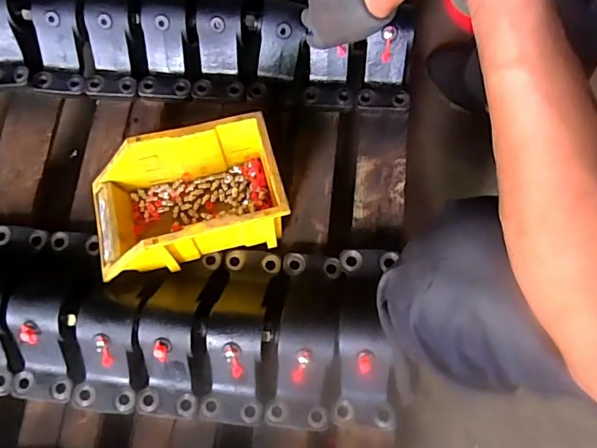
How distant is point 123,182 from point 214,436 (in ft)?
1.194

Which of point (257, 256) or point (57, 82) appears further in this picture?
point (57, 82)

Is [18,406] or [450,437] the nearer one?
[18,406]

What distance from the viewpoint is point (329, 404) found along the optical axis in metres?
0.633

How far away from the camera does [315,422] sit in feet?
2.064

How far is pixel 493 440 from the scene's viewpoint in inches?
29.71

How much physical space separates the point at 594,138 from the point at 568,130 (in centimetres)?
1.5

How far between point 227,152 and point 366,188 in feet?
0.677

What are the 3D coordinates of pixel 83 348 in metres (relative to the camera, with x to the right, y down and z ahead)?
(-0.265, 0.153, 0.613)

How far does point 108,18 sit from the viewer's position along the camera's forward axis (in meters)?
0.727

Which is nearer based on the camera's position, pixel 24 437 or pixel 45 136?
pixel 24 437

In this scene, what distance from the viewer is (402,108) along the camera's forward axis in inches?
29.17

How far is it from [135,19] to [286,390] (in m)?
0.580

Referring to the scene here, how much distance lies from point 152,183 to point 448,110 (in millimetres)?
512

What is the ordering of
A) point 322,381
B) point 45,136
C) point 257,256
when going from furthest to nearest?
point 45,136
point 257,256
point 322,381

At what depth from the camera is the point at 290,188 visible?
73.9cm

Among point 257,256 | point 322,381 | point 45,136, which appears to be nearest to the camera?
point 322,381

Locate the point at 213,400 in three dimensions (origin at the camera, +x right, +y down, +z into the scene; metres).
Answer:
(-0.109, 0.225, 0.634)

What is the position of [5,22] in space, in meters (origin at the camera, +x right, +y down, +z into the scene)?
(-0.443, -0.305, 0.752)

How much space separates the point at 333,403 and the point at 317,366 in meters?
0.071

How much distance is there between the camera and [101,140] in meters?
0.762

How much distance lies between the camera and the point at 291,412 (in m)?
0.634

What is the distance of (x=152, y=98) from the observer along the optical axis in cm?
76.9
